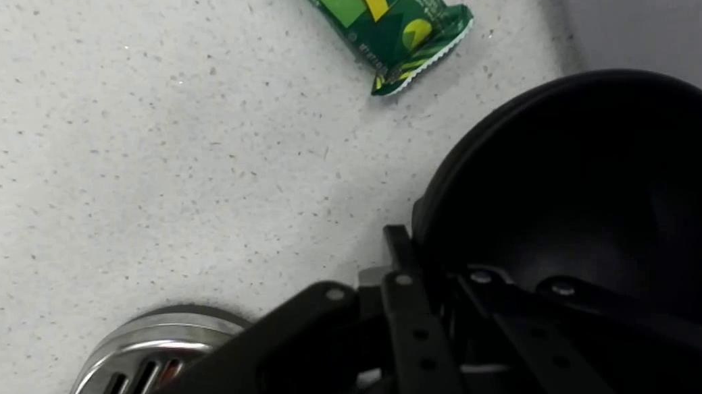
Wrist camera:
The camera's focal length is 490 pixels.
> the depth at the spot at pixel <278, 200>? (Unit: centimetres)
Around 27.0 cm.
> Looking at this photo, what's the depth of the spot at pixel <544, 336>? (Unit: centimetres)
About 9.6 cm.
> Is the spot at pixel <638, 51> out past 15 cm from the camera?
Yes.
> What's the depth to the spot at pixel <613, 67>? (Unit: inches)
9.9 in.
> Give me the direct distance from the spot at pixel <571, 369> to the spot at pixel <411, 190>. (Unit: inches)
Close to 7.5 in.
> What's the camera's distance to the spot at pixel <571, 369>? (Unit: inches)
Close to 3.4 in.
